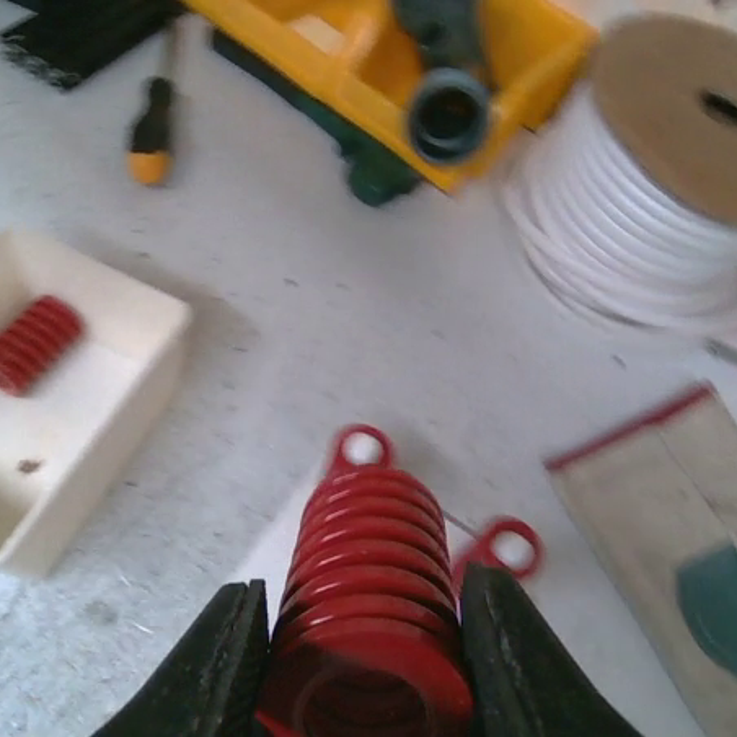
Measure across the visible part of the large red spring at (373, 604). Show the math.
Real size ≈ 2.4 cm
Opposite edges: (282, 604), (454, 604)
Size in pixels = 454 - 282 = 172 px
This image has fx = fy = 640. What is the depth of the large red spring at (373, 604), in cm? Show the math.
Distance from the camera = focal length · real size / size in pixels = 640 · 2.4 / 172 = 8.9 cm
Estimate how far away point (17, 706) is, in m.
0.279
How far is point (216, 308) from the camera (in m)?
0.394
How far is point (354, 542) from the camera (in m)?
0.096
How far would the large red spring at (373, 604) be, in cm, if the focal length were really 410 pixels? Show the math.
Distance from the camera = focal length · real size / size in pixels = 410 · 2.4 / 172 = 5.7 cm
